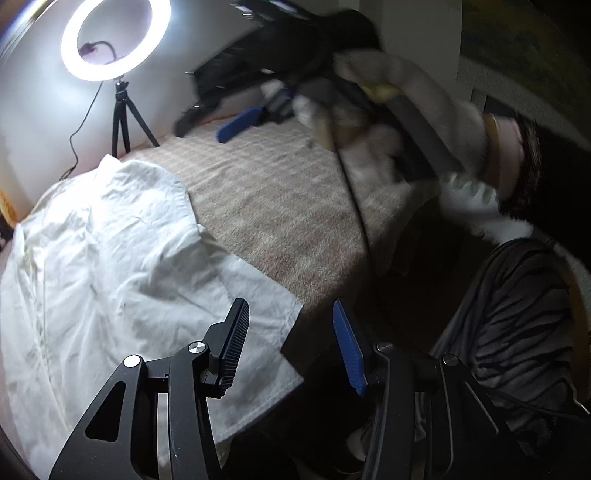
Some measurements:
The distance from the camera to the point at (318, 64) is 11.0 cm.
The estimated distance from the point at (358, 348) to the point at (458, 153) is 15.6 cm.
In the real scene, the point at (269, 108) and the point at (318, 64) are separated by 10.3 cm, point to point.
